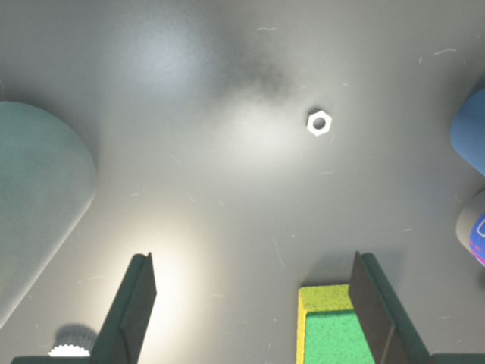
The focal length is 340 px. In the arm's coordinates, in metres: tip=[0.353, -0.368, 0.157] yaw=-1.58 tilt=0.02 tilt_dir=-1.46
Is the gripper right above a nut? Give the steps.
Nut: pixel (322, 127)
Going straight down, the gripper lands at: (242, 150)
Gap right in the image: about 0.048 m
Gap up in the image: about 0.015 m
Image right, in the arm's axes = (cos(yaw), sin(yaw)) = (cos(-1.58), sin(-1.58)) = (-0.009, -1.000)
Image up, in the arm's axes = (-sin(yaw), cos(yaw)) = (1.000, -0.009)
Move = gap right * image right + gap up * image up = 0.048 * (-0.009, -1.000) + 0.015 * (1.000, -0.009) = (0.015, -0.048) m
Target = tip + move = (0.353, -0.368) + (0.015, -0.048) = (0.368, -0.416) m
Distance to move = sqrt(0.015^2 + (-0.048)^2) = 0.050 m
Lined up (within 0.02 m)? 0.050 >= 0.02, so no
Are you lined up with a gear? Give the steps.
Gear: pixel (72, 345)
Going straight down, the gripper lands at: (242, 150)
Gap right in the image: about -0.138 m
Gap up in the image: about -0.161 m
Image right, in the arm's axes = (cos(yaw), sin(yaw)) = (cos(-1.58), sin(-1.58)) = (-0.009, -1.000)
Image up, in the arm's axes = (-sin(yaw), cos(yaw)) = (1.000, -0.009)
Move = gap right * image right + gap up * image up = -0.138 * (-0.009, -1.000) + (-0.161) * (1.000, -0.009) = (-0.160, 0.139) m
Target = tip + move = (0.353, -0.368) + (-0.160, 0.139) = (0.193, -0.229) m
Distance to move = sqrt((-0.160)^2 + 0.139^2) = 0.212 m
Lined up (within 0.02 m)? 0.212 >= 0.02, so no
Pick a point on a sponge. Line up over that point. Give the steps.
Sponge: pixel (329, 328)
Going straight down, the gripper lands at: (242, 150)
Gap right in the image: about 0.062 m
Gap up in the image: about -0.127 m
Image right, in the arm's axes = (cos(yaw), sin(yaw)) = (cos(-1.58), sin(-1.58)) = (-0.009, -1.000)
Image up, in the arm's axes = (-sin(yaw), cos(yaw)) = (1.000, -0.009)
Move = gap right * image right + gap up * image up = 0.062 * (-0.009, -1.000) + (-0.127) * (1.000, -0.009) = (-0.128, -0.061) m
Target = tip + move = (0.353, -0.368) + (-0.128, -0.061) = (0.225, -0.429) m
Distance to move = sqrt((-0.128)^2 + (-0.061)^2) = 0.142 m
Already lined up (within 0.02 m)? 0.142 >= 0.02, so no
